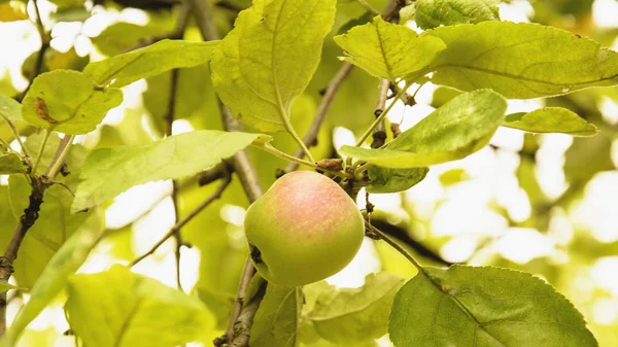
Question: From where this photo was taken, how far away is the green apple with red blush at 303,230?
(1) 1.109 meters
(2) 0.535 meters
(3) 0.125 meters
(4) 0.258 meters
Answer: 2

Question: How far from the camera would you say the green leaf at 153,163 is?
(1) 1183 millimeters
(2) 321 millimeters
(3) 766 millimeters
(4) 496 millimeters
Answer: 4

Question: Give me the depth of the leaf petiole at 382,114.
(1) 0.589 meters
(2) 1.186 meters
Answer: 1

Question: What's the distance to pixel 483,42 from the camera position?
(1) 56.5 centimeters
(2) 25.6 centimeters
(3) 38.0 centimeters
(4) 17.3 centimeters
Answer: 1

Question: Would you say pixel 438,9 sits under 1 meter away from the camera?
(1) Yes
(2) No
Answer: 1

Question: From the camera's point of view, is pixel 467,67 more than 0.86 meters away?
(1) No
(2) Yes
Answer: 1

